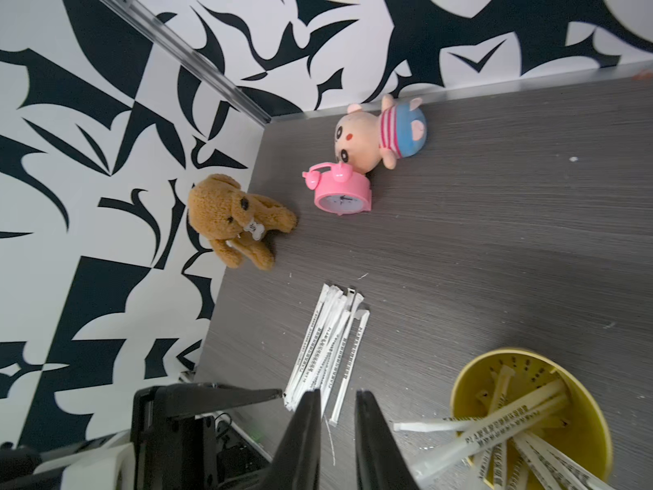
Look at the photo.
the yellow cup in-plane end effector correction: right: 21.1 cm / down: 13.5 cm
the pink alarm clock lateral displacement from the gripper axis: left: 0.5 cm
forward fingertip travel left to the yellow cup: 8.6 cm
